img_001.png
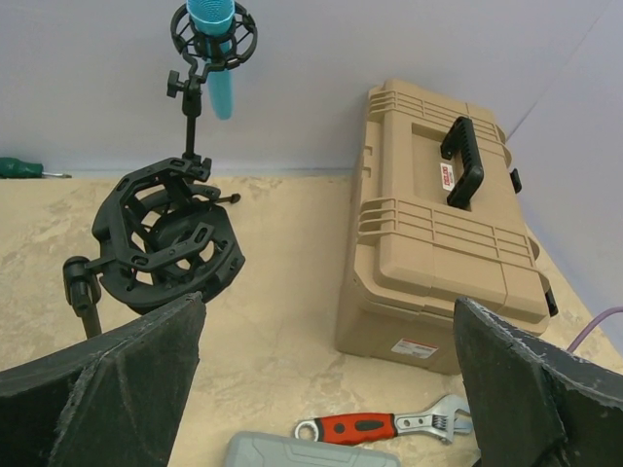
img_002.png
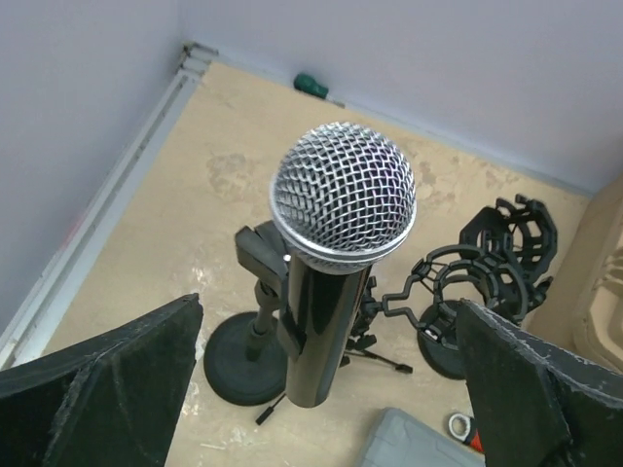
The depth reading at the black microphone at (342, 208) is 13 cm.
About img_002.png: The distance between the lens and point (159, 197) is 58 cm.
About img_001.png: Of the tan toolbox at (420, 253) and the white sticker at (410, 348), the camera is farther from the white sticker.
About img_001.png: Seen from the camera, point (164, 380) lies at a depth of 12 cm.
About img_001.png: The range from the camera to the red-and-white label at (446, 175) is 59 cm.
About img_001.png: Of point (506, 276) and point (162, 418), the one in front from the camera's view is point (162, 418).
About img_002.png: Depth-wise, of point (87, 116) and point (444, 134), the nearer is point (87, 116).
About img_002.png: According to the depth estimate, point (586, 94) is 60 cm from the camera.
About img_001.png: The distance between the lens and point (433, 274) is 44 cm.
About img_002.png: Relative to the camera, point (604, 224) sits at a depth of 57 cm.
